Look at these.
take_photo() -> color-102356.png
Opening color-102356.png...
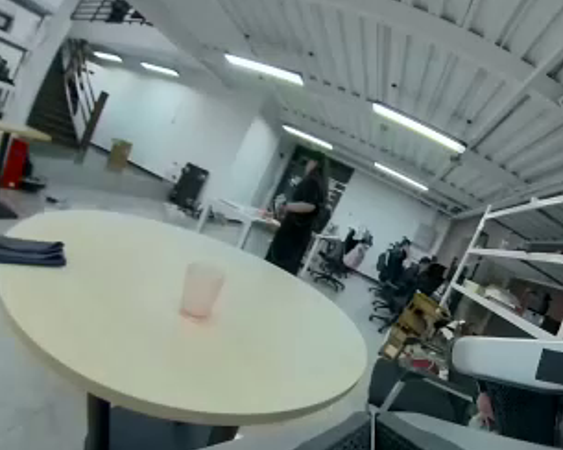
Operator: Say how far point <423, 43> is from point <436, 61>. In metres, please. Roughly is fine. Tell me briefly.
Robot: About 0.3 m.
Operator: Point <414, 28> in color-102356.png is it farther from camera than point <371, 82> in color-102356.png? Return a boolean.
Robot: false
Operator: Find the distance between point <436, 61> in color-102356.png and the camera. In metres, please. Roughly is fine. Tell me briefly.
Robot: I'd estimate 2.6 m.
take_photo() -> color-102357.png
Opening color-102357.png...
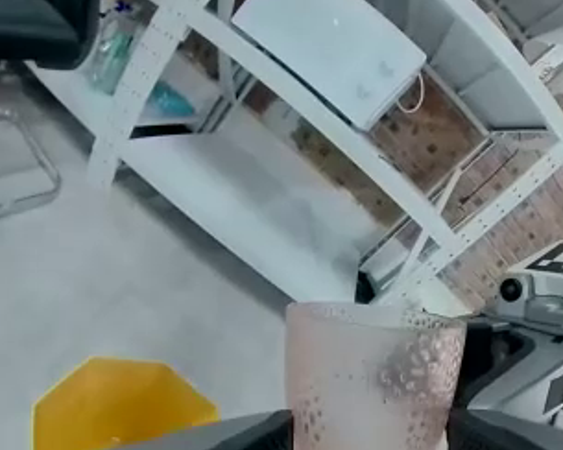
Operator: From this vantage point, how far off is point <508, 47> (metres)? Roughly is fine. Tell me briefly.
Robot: Maybe 0.5 m.
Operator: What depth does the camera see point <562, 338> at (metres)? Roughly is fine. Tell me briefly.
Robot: Depth: 0.1 m.
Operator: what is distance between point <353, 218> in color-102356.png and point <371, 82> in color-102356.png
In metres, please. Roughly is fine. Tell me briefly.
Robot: Approximately 2.6 m.
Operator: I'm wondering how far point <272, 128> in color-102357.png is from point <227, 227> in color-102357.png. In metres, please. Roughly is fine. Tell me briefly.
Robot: Roughly 0.7 m.
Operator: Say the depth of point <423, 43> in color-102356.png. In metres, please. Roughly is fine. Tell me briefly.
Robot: 2.4 m, roughly.
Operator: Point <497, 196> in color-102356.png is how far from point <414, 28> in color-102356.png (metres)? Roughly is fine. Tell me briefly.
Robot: Roughly 3.5 m.
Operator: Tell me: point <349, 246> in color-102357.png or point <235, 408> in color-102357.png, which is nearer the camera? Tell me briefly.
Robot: Point <235, 408> in color-102357.png, by the look of it.
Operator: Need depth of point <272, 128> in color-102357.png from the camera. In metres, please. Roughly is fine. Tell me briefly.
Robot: It's roughly 1.4 m from the lens.
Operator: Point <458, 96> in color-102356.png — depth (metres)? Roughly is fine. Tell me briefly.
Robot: 2.8 m, roughly.
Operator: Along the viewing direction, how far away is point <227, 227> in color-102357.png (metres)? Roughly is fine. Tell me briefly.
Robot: Close to 0.8 m.
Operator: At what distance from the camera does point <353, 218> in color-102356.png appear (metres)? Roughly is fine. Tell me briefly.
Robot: Somewhere near 5.4 m.
